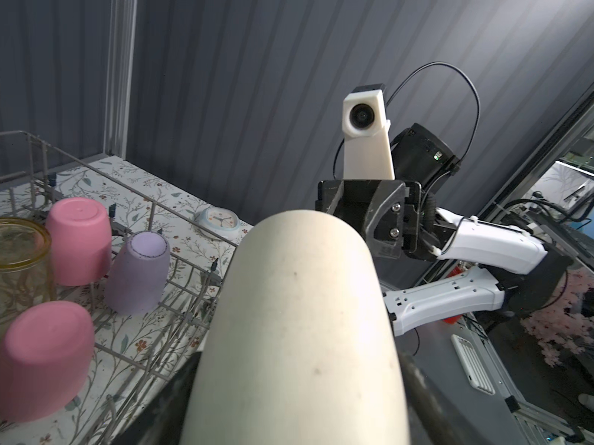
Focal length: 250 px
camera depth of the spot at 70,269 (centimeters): 34.7
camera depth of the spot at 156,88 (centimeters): 66.2
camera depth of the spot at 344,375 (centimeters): 6.2
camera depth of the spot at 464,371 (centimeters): 64.5
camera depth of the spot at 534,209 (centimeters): 57.6
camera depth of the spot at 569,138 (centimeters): 54.4
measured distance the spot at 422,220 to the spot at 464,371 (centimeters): 55.8
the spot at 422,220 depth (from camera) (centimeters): 32.2
